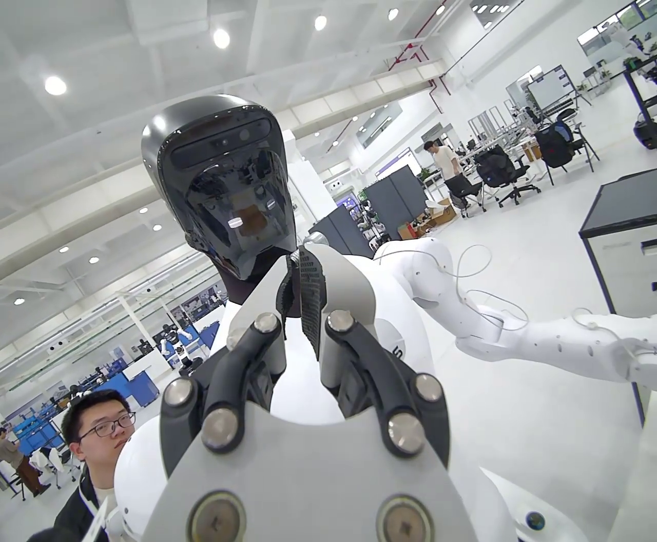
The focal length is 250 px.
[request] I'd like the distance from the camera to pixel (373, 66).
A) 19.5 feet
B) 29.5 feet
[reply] A
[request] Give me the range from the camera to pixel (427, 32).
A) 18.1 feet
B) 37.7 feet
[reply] A
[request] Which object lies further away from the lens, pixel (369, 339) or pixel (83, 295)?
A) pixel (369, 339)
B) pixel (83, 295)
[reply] B
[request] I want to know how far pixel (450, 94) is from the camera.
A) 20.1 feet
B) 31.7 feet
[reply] A
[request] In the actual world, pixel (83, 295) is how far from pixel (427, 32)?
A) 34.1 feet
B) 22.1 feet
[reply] A
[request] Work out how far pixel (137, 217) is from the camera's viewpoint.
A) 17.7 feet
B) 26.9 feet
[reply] A
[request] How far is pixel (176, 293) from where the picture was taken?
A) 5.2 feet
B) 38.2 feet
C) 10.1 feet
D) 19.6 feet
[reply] D
